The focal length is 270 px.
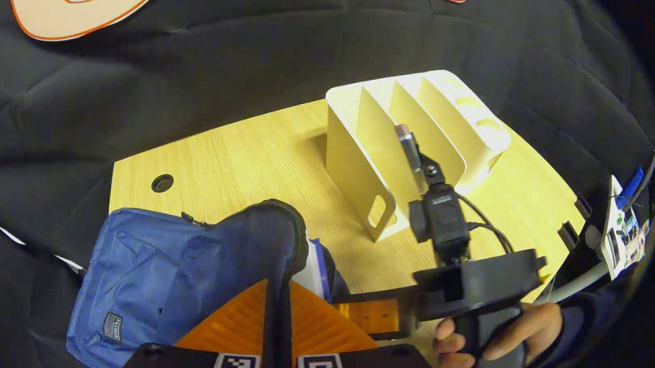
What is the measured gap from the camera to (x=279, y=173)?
0.570 meters

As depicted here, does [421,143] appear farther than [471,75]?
No

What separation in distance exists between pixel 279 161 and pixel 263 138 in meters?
0.100

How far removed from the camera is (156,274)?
28.7cm

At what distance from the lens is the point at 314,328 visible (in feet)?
0.310

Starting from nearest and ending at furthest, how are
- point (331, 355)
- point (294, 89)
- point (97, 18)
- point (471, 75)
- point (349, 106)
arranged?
point (331, 355) → point (97, 18) → point (349, 106) → point (294, 89) → point (471, 75)

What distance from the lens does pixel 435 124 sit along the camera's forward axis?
0.471 meters

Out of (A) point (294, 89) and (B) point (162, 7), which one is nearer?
(B) point (162, 7)

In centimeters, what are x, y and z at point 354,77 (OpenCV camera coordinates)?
(9.0, -33.7, 68.3)

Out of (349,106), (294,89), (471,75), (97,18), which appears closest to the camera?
(97,18)

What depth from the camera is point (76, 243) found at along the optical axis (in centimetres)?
48.6

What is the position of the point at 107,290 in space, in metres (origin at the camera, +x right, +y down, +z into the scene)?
(-0.291, 0.178, 0.237)

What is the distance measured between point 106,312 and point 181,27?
1.802 feet

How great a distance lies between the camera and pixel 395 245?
1.568 ft

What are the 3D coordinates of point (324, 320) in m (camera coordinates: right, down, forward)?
(0.002, 0.069, 0.102)

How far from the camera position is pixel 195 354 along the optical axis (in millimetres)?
60

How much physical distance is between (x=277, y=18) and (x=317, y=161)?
1.221ft

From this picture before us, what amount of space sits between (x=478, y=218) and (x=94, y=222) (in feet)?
3.353

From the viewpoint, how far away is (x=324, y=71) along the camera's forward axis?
0.615m

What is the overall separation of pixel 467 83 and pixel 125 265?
131.6 cm

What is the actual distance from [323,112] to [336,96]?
0.822ft

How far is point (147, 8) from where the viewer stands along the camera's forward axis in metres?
0.263

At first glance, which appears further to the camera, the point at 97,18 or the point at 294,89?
the point at 294,89
